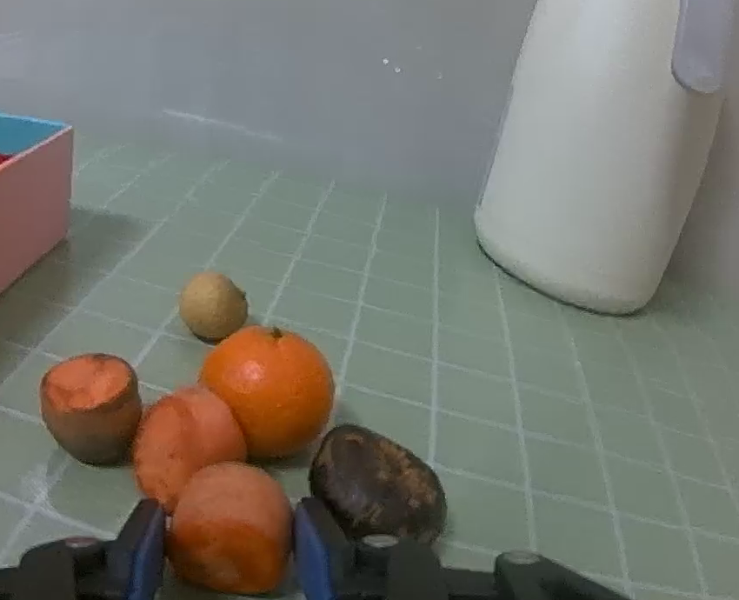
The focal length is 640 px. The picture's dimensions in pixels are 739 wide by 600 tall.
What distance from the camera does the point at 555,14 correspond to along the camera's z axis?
1.111 feet

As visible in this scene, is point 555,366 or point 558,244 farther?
point 558,244

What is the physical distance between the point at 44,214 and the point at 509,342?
9.05 inches

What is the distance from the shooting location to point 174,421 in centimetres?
17.1

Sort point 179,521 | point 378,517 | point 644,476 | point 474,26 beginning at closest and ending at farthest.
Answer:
1. point 179,521
2. point 378,517
3. point 644,476
4. point 474,26

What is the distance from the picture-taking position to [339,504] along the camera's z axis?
160mm

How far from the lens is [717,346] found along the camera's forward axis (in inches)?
15.57

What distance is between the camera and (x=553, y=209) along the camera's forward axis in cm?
36.1

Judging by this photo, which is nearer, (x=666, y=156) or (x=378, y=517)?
(x=378, y=517)

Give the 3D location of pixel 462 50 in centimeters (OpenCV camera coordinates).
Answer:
(7.4, -18.1, 44.8)

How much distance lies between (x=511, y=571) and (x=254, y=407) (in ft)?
0.37

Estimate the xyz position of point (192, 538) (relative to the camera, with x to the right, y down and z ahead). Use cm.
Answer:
(-3.7, 5.1, 12.9)

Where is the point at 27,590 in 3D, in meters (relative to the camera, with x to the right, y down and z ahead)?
(-0.043, 0.038, 0.070)

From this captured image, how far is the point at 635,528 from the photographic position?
0.725 feet

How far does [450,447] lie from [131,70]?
0.40 meters

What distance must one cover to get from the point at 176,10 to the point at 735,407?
46.8 centimetres

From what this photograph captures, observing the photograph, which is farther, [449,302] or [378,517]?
[449,302]

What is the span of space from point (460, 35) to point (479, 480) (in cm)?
33.7

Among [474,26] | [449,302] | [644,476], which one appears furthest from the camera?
[474,26]

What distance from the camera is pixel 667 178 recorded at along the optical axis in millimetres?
341

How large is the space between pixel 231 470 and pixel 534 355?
206 mm

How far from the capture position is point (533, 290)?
0.39 m

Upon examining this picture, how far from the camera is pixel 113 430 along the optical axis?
0.567 feet
